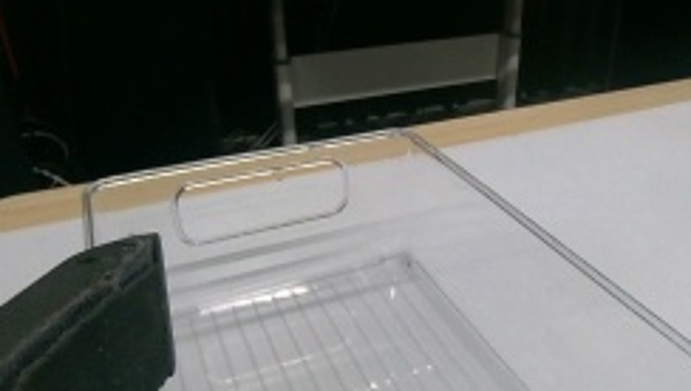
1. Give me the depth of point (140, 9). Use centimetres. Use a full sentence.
Point (140, 9) is at a depth of 142.1 centimetres.
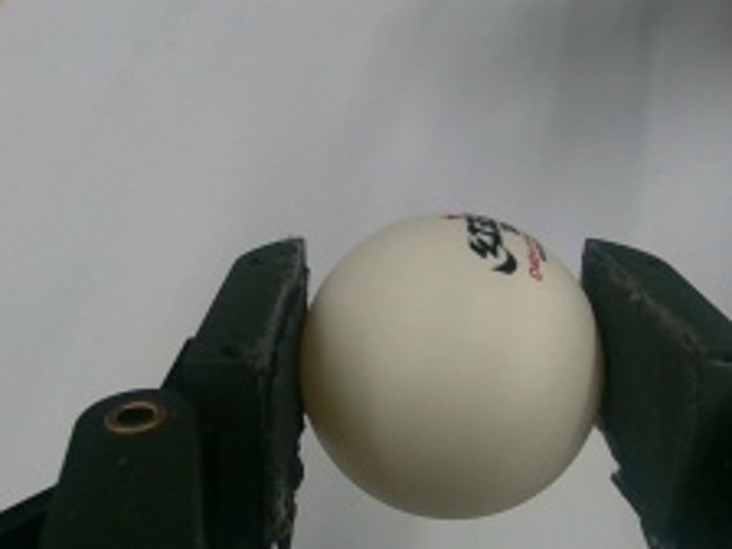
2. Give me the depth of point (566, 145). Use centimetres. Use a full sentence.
Point (566, 145) is at a depth of 31.1 centimetres.
